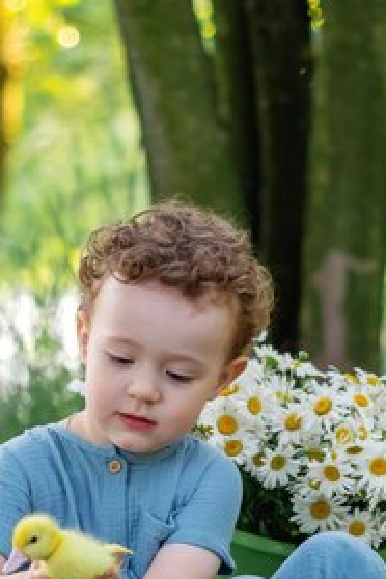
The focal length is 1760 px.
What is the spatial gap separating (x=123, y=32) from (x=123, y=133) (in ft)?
29.9

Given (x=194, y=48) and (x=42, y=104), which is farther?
(x=42, y=104)

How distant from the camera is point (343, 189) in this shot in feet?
14.8

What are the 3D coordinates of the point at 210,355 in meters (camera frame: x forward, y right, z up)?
(2.71, 0.03, -0.10)

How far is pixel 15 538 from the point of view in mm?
2360

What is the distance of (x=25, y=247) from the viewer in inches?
219

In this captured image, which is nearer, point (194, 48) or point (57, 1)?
point (194, 48)

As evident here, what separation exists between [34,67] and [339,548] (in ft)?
29.4

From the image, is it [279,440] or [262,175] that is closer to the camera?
[279,440]

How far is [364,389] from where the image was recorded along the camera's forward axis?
3392mm

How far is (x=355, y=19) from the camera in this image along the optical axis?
14.5ft

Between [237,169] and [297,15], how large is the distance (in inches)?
17.8

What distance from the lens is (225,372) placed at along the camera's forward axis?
9.19 feet

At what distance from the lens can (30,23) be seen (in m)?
10.9

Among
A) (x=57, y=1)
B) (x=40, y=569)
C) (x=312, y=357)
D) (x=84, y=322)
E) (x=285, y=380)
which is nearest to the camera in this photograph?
(x=40, y=569)

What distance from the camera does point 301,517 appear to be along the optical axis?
328 cm

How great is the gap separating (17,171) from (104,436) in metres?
10.1

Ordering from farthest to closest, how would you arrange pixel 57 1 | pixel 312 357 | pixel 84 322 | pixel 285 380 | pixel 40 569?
pixel 57 1 > pixel 312 357 > pixel 285 380 > pixel 84 322 > pixel 40 569

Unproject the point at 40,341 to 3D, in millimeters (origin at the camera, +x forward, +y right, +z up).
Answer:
(5170, -448, -152)

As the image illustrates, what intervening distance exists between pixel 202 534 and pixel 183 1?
7.19 feet

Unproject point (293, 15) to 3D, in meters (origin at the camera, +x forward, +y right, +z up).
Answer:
(4.89, 0.28, 0.75)

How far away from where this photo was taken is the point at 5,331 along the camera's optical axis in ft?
17.1

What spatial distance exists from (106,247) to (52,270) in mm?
2647
